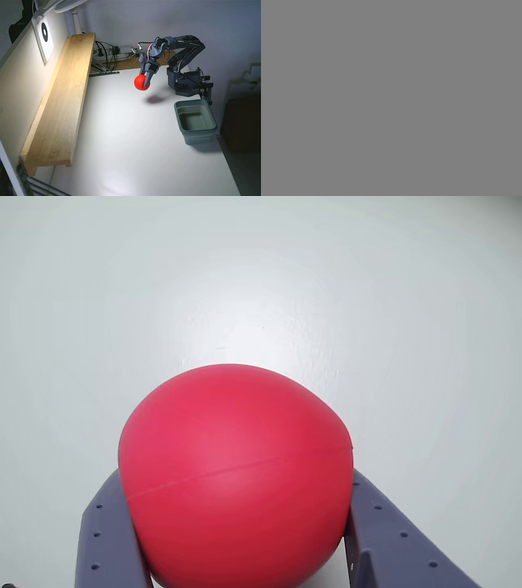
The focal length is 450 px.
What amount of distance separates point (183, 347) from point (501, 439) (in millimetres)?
184

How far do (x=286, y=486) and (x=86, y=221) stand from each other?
0.253 meters

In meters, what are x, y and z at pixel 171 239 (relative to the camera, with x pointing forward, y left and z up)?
(0.249, 0.074, 0.090)

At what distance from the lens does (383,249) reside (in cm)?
24.9

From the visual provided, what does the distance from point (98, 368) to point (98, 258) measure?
74 mm

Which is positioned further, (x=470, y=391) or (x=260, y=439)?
(x=470, y=391)

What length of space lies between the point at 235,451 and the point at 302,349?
0.486ft

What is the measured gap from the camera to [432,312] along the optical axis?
0.789ft

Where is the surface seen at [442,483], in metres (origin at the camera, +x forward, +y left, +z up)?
(0.220, -0.078, -0.050)

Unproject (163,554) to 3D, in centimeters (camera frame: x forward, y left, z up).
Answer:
(9.1, 2.9, -3.7)

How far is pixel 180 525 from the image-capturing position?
0.088 m

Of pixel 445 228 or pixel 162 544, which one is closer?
pixel 162 544

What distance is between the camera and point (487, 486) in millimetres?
220

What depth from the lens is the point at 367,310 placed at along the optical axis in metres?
0.239

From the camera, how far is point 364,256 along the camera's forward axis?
248mm

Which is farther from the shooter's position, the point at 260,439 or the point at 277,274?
the point at 277,274

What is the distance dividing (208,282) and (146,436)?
0.162m

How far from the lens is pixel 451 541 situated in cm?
21.3

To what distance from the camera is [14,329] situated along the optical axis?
23.6 cm

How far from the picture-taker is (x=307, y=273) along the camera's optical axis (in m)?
0.244

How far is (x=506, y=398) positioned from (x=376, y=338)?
0.085 metres
